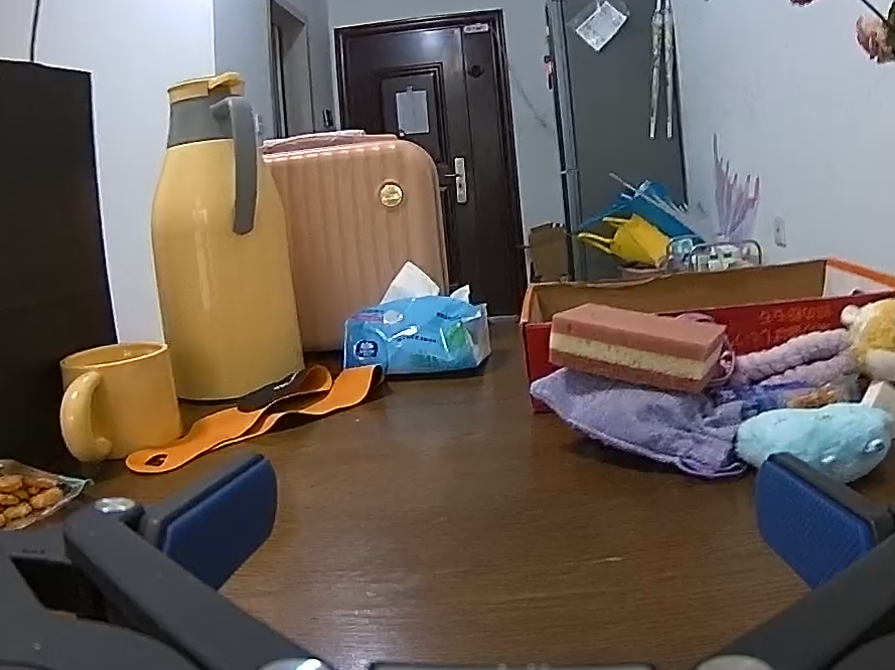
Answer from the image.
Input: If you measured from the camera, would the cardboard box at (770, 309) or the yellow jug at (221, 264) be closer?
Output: The cardboard box.
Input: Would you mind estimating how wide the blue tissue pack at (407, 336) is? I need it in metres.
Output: 0.074 m.
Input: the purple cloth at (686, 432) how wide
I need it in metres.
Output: 0.039 m.
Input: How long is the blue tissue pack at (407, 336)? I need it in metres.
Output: 0.138 m.
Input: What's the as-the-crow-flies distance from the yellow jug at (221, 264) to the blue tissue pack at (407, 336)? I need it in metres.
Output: 0.186 m.
